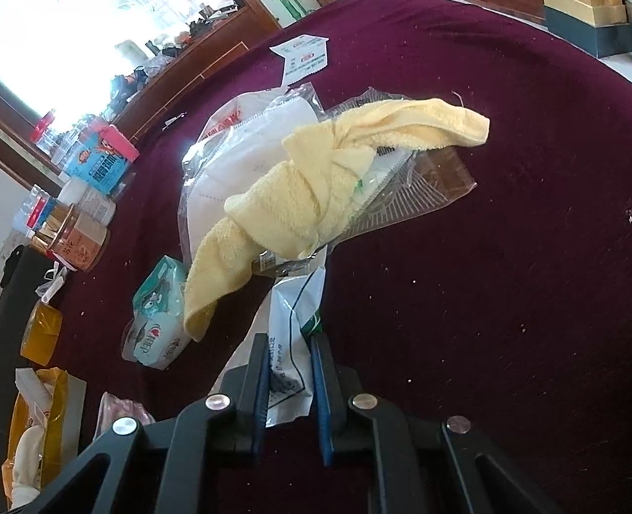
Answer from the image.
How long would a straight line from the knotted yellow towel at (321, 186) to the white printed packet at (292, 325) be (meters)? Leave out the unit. 0.060
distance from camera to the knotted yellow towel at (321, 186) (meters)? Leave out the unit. 0.131
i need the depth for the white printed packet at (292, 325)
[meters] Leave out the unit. 0.117
